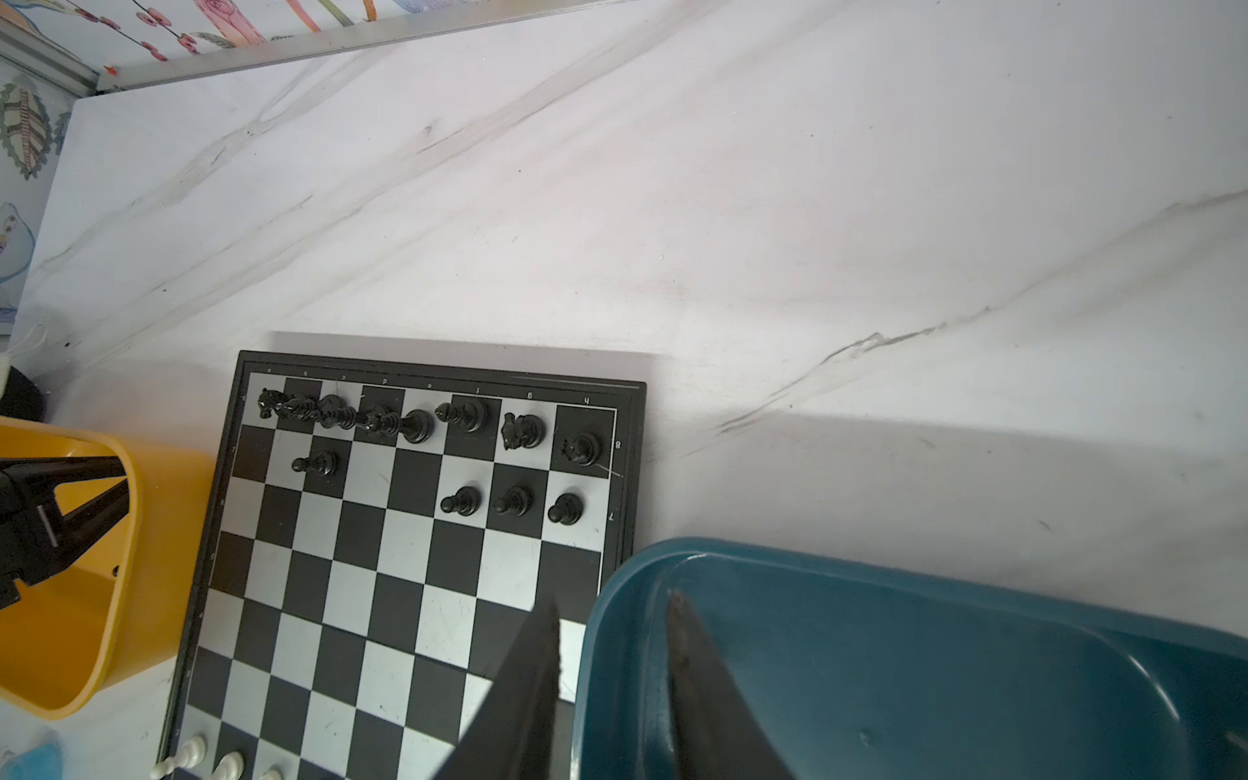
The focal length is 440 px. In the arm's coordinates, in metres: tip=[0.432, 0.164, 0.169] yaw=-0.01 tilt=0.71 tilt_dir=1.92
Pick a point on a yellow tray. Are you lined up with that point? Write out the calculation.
Yellow tray: at (123, 583)
Going straight down, the gripper lands at: (666, 543)
Offset right in the picture ≈ -0.340 m
Offset up in the picture ≈ -0.039 m
Picture right, in the arm's axes = (cos(yaw), sin(yaw)) = (cos(-0.01), sin(-0.01)) = (1.000, -0.010)
Picture up, in the arm's axes = (-sin(yaw), cos(yaw)) = (0.010, 1.000)
Move = offset right × picture right + offset up × picture up = -0.340 × (1.000, -0.010) + (-0.039) × (0.010, 1.000) = (-0.340, -0.036) m
New position = tip + move = (0.432, 0.164) + (-0.340, -0.036) = (0.092, 0.128) m
Distance to move = √((-0.340)² + (-0.036)²) = 0.342 m
Lined up (within 0.02 m)? 0.342 ≥ 0.02, so no
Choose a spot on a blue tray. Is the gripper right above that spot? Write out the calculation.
Blue tray: at (899, 675)
Going straight down, the gripper lands at: (666, 543)
Offset right in the picture ≈ 0.096 m
Offset up in the picture ≈ -0.059 m
Picture right, in the arm's axes = (cos(yaw), sin(yaw)) = (cos(-0.01), sin(-0.01)) = (1.000, -0.010)
Picture up, in the arm's axes = (-sin(yaw), cos(yaw)) = (0.010, 1.000)
Move = offset right × picture right + offset up × picture up = 0.096 × (1.000, -0.010) + (-0.059) × (0.010, 1.000) = (0.095, -0.060) m
New position = tip + move = (0.432, 0.164) + (0.095, -0.060) = (0.527, 0.104) m
Distance to move = √(0.095² + (-0.060)²) = 0.112 m
Lined up (within 0.02 m)? 0.112 ≥ 0.02, so no
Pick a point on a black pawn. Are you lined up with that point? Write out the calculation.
Black pawn: at (565, 510)
Going straight down, the gripper lands at: (666, 543)
Offset right in the picture ≈ -0.056 m
Offset up in the picture ≈ 0.008 m
Picture right, in the arm's axes = (cos(yaw), sin(yaw)) = (cos(-0.01), sin(-0.01)) = (1.000, -0.010)
Picture up, in the arm's axes = (-sin(yaw), cos(yaw)) = (0.010, 1.000)
Move = offset right × picture right + offset up × picture up = -0.056 × (1.000, -0.010) + 0.008 × (0.010, 1.000) = (-0.056, 0.009) m
New position = tip + move = (0.432, 0.164) + (-0.056, 0.009) = (0.376, 0.173) m
Distance to move = √((-0.056)² + 0.009²) = 0.057 m
Lined up (within 0.02 m)? 0.057 ≥ 0.02, so no
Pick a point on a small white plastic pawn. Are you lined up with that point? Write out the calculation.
Small white plastic pawn: at (188, 749)
Going straight down, the gripper lands at: (666, 543)
Offset right in the picture ≈ -0.322 m
Offset up in the picture ≈ -0.141 m
Picture right, in the arm's axes = (cos(yaw), sin(yaw)) = (cos(-0.01), sin(-0.01)) = (1.000, -0.010)
Picture up, in the arm's axes = (-sin(yaw), cos(yaw)) = (0.010, 1.000)
Move = offset right × picture right + offset up × picture up = -0.322 × (1.000, -0.010) + (-0.141) × (0.010, 1.000) = (-0.323, -0.138) m
New position = tip + move = (0.432, 0.164) + (-0.323, -0.138) = (0.109, 0.026) m
Distance to move = √((-0.323)² + (-0.138)²) = 0.351 m
Lined up (within 0.02 m)? 0.351 ≥ 0.02, so no
